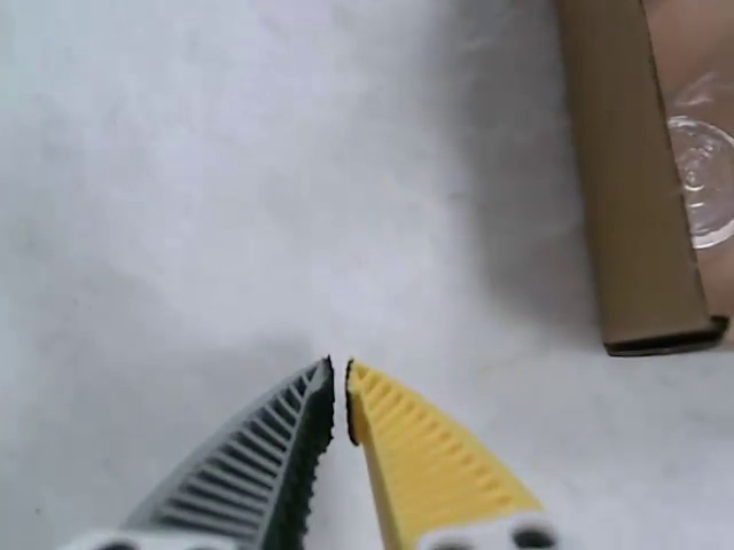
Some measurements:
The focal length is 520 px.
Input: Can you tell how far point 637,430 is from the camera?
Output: About 16.4 centimetres from the camera.
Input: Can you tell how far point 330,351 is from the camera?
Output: About 16.9 centimetres from the camera.
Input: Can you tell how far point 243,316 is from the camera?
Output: About 17.1 centimetres from the camera.
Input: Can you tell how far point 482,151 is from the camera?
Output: About 17.5 centimetres from the camera.
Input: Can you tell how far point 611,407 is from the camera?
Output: About 16.5 centimetres from the camera.
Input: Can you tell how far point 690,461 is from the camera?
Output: About 16.3 centimetres from the camera.
